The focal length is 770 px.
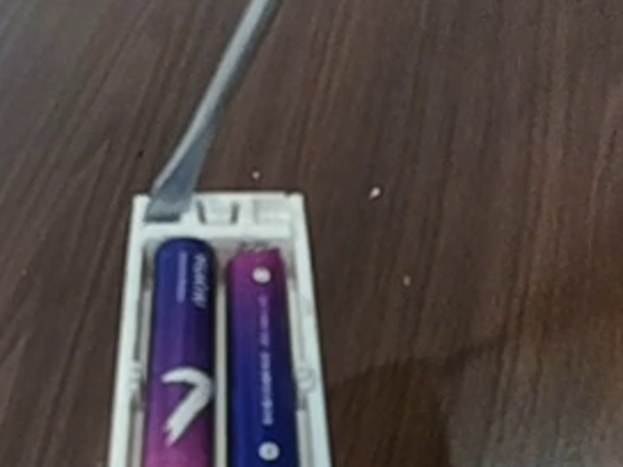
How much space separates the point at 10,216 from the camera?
0.284 meters

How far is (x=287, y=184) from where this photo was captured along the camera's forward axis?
215 millimetres

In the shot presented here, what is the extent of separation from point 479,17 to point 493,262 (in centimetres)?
8.8

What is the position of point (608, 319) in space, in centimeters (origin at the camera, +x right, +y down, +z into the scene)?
(6.0, 1.6, 14.7)

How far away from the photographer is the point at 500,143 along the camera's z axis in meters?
0.188

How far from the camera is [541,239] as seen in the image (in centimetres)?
16.5

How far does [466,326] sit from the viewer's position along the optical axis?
161mm

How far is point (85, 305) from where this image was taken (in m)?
0.227

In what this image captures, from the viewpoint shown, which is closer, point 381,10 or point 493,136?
point 493,136

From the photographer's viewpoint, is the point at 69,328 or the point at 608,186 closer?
the point at 608,186

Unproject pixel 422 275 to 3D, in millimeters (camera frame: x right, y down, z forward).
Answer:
(25, 9, 175)

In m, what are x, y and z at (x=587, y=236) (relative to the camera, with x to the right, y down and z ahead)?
(0.060, 0.000, 0.160)

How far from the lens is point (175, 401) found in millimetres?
100

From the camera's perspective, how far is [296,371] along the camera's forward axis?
4.22 inches

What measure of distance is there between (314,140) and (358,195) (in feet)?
0.095

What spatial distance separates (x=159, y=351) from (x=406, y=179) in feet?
0.338

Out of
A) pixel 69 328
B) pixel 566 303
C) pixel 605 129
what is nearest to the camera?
pixel 566 303

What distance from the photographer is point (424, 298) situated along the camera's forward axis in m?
0.171

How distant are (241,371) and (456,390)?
6.3 centimetres

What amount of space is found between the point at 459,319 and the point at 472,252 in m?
0.017

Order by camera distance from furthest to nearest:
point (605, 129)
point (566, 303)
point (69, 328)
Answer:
1. point (69, 328)
2. point (605, 129)
3. point (566, 303)

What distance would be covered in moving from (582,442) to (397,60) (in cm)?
13.0

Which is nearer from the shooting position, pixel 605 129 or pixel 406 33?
pixel 605 129
